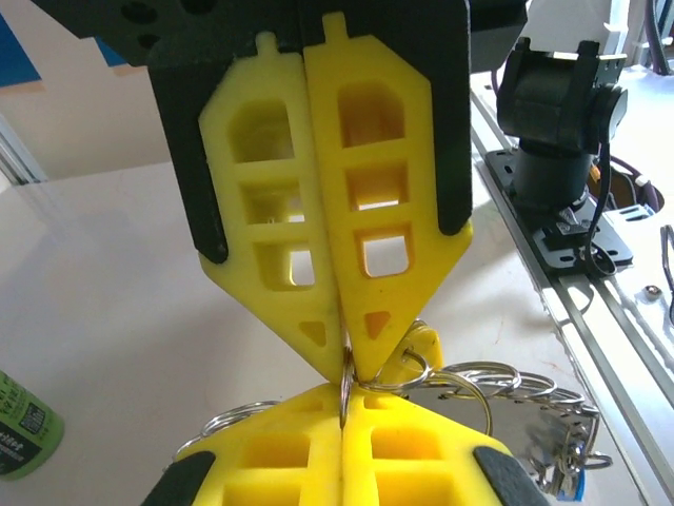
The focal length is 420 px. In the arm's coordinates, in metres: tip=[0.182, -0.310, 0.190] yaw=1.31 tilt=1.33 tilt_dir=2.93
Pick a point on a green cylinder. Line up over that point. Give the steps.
Green cylinder: at (32, 429)
Going straight down, the gripper lands at: (344, 406)
Gap right in the image ≈ -0.244 m
Gap up in the image ≈ 0.088 m, ignoring height (the point only appears below the landing spot because of the viewpoint)
Image right, in the arm's axes = (cos(yaw), sin(yaw)) = (cos(1.31), sin(1.31)) = (0.258, 0.966)
Image up, in the arm's axes = (-sin(yaw), cos(yaw)) = (-0.966, 0.258)
Move = gap right × image right + gap up × image up = -0.244 × (0.258, 0.966) + 0.088 × (-0.966, 0.258) = (-0.148, -0.213) m
New position = tip + move = (0.182, -0.310) + (-0.148, -0.213) = (0.034, -0.523) m
Length of the move = √((-0.148)² + (-0.213)²) = 0.259 m
Lined up to begin with (within 0.02 m)? 0.259 ≥ 0.02, so no
